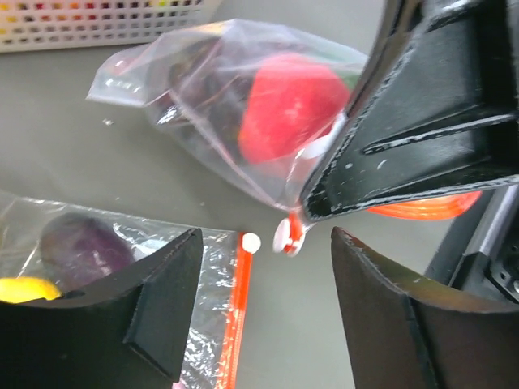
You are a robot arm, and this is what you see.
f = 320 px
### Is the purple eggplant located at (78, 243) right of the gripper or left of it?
Looks like left.

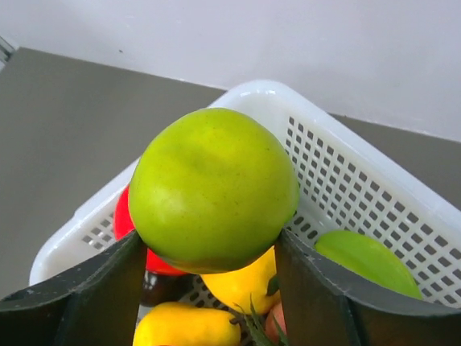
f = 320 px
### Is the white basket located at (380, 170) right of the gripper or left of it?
Looks like right.

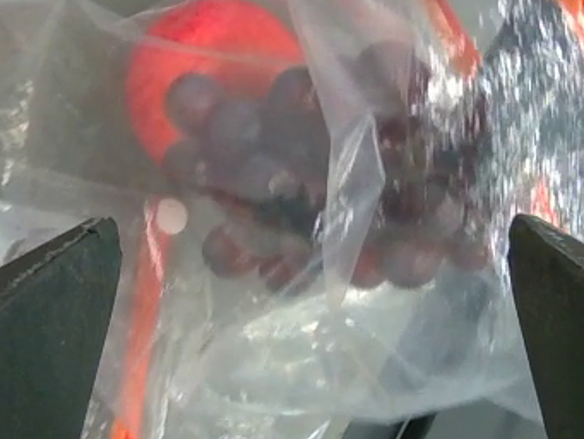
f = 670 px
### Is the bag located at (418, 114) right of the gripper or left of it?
Looks like right.

